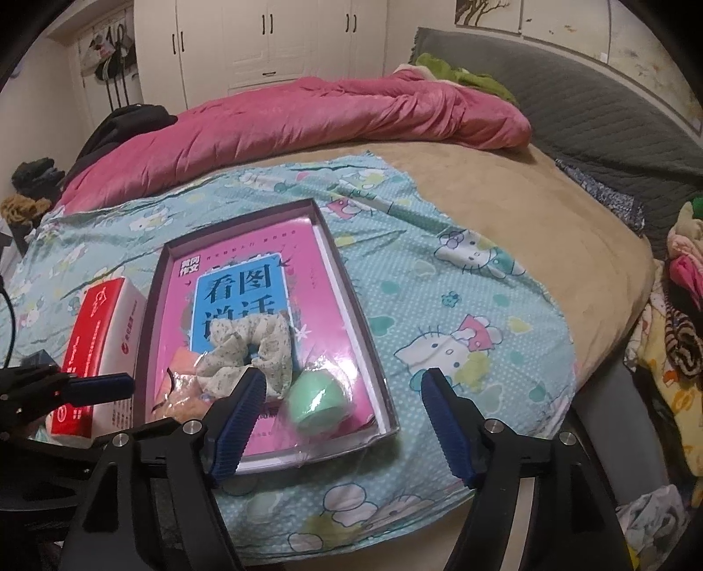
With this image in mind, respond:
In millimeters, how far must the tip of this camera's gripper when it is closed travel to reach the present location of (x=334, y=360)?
103

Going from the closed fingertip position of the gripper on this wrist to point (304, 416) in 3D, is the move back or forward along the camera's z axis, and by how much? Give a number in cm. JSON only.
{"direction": "forward", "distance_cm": 3.1}

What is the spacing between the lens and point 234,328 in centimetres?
22.5

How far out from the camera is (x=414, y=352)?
0.832 ft

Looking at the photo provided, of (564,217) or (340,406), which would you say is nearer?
(340,406)

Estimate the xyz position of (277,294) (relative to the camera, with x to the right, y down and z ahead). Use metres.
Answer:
(-0.072, -0.007, 0.283)

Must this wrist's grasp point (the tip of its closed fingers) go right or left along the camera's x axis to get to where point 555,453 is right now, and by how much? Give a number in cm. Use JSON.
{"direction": "right", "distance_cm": 6.8}

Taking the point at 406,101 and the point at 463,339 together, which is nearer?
the point at 463,339

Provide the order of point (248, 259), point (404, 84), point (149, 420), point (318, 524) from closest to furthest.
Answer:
point (318, 524) < point (149, 420) < point (248, 259) < point (404, 84)

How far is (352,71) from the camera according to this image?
6.599ft

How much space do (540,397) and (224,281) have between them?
386 mm

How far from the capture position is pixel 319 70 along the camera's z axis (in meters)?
1.91

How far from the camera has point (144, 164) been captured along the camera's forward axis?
44.4 centimetres

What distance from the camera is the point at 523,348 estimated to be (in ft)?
0.82

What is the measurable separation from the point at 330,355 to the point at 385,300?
96 mm

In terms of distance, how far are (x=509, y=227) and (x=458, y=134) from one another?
0.49 meters

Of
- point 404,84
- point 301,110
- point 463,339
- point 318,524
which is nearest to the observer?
point 318,524

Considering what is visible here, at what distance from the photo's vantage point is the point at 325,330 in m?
0.25

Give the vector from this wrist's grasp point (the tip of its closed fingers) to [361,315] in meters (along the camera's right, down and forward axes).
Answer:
(0.011, -0.025, 0.093)

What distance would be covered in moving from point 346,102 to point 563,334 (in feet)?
2.29

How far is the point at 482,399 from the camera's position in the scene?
22.3 centimetres

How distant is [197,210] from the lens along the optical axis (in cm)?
40.7

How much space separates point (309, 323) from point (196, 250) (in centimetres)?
21.8

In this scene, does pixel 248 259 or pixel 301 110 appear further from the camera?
pixel 301 110

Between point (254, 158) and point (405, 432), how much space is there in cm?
60.0

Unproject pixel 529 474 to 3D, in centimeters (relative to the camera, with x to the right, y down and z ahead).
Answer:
(6.1, 5.8, 6.1)

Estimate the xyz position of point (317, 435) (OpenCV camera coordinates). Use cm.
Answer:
(-1.9, 9.1, 16.6)
